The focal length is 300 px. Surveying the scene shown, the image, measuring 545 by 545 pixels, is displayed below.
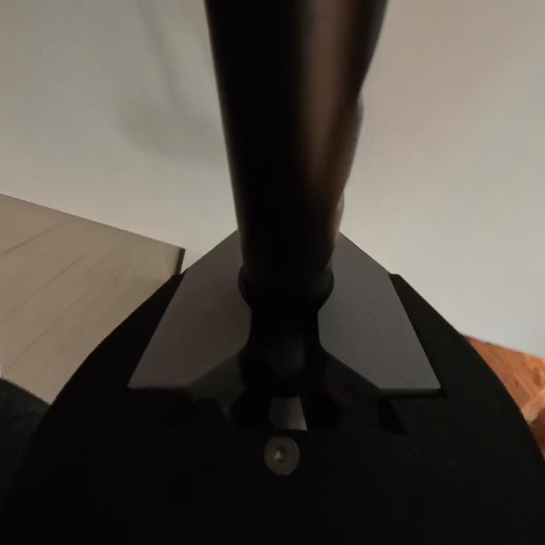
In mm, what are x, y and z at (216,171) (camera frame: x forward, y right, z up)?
(863, -161, 298)

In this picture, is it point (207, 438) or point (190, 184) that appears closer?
point (207, 438)

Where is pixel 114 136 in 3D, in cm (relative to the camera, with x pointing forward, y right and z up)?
(83.2, -43.5, 38.4)

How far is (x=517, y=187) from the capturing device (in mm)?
819

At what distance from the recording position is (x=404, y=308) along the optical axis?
0.269 ft

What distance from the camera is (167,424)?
6.4 centimetres

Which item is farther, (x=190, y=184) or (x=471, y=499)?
(x=190, y=184)

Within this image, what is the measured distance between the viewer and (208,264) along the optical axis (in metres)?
0.102

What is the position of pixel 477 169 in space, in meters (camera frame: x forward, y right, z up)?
(0.800, 0.580, 0.297)

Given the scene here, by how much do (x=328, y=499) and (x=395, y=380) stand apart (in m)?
0.027

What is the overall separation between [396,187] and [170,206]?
26.83 inches

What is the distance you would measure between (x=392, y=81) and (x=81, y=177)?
35.71 inches

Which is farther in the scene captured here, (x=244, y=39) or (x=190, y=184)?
(x=190, y=184)

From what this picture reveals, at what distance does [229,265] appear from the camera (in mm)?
100

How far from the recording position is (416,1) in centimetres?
56.9

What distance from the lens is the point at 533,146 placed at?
754 mm

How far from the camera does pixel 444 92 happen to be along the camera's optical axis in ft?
2.282

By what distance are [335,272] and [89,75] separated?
37.53 inches

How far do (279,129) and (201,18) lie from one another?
84.6 centimetres

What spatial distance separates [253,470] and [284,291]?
38mm

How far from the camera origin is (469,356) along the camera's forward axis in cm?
7.1
